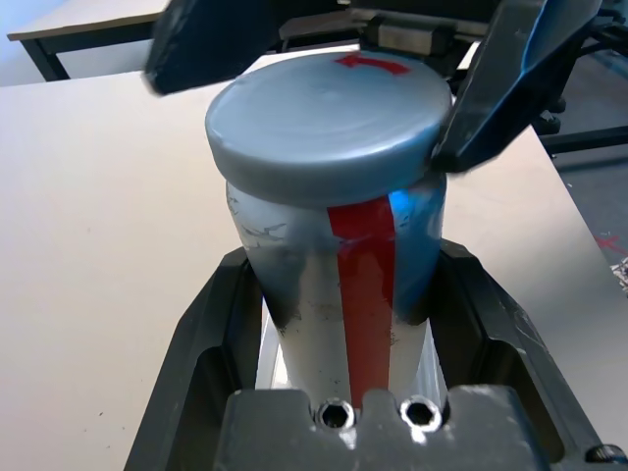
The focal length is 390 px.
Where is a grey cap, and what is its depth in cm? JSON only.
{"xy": [332, 128], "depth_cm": 8.3}
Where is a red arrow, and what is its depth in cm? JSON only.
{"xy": [354, 59], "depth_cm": 10.9}
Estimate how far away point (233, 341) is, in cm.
9.3
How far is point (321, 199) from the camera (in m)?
0.080
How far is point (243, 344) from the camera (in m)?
0.103
